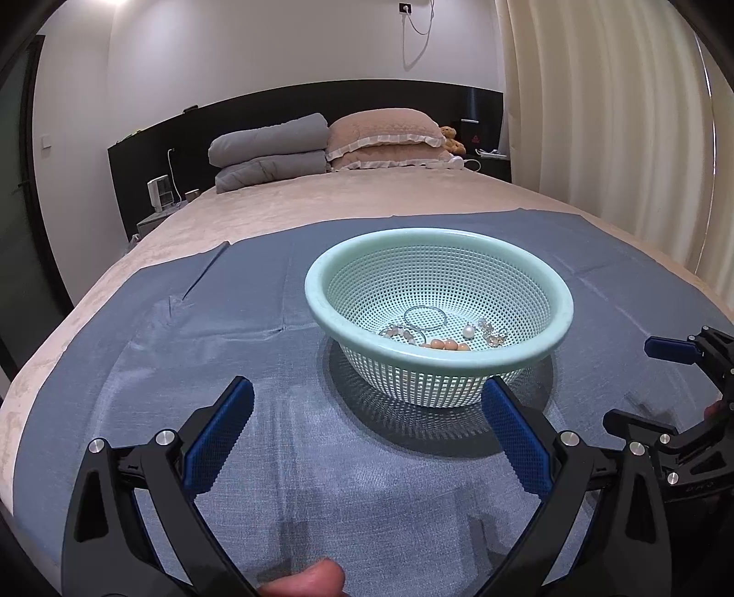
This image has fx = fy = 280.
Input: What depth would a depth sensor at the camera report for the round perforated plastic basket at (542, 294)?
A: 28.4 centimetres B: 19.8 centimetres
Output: B
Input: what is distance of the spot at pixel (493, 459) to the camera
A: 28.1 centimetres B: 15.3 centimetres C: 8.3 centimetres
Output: B
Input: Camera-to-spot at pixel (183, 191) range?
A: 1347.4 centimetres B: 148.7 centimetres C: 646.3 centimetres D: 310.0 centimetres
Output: B
